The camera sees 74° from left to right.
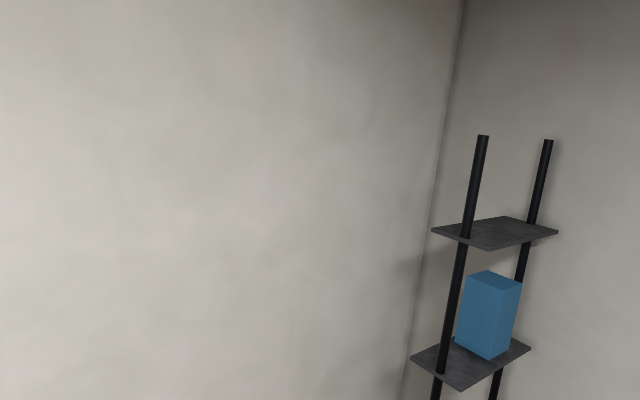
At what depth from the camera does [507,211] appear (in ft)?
5.900

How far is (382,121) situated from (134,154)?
0.980m

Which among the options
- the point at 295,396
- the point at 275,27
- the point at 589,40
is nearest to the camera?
the point at 275,27

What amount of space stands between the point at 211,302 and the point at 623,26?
167.9cm

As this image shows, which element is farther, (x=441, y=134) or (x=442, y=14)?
(x=441, y=134)

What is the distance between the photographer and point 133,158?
1168 mm

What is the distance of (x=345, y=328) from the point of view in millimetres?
1910

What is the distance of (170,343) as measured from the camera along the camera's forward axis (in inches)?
54.07

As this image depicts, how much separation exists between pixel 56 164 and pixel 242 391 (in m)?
1.050

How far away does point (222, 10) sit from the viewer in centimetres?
122.7

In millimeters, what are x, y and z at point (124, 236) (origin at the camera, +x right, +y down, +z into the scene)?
(-552, 103, 1202)

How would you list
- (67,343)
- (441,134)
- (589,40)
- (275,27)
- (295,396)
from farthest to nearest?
(441,134) > (295,396) > (589,40) > (275,27) > (67,343)

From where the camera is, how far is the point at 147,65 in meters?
1.135

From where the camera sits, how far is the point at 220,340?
149.5cm

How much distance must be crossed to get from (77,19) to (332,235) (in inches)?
43.52

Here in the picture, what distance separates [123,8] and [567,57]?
1.506 meters

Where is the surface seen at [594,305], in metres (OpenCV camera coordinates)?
(1.009, 0.388, 1.565)

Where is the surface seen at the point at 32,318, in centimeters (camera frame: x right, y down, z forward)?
(-74.5, 30.7, 110.4)

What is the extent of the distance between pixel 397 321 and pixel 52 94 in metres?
1.763

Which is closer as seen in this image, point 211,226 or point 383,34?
point 211,226

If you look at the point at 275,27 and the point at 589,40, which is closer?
the point at 275,27

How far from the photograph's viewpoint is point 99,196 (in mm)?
1137

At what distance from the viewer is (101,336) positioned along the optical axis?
4.028 ft
